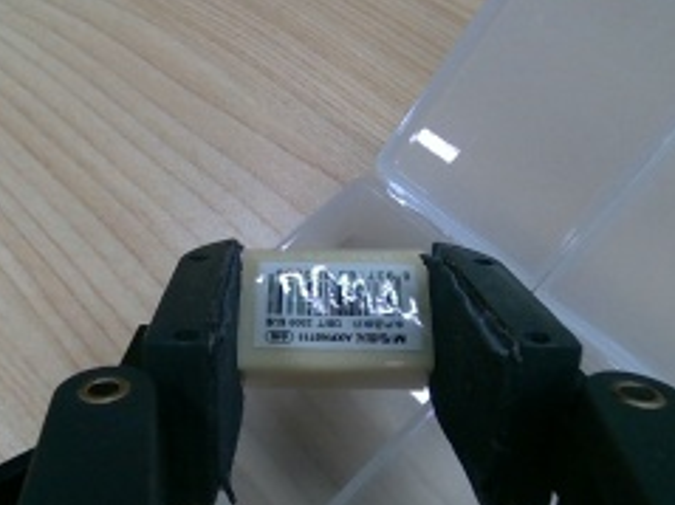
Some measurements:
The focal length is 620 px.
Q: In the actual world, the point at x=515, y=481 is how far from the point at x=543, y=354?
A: Roughly 0.7 in
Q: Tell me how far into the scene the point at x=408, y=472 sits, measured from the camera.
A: Roughly 4.8 in
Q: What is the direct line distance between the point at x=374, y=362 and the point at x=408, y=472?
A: Roughly 1.6 in
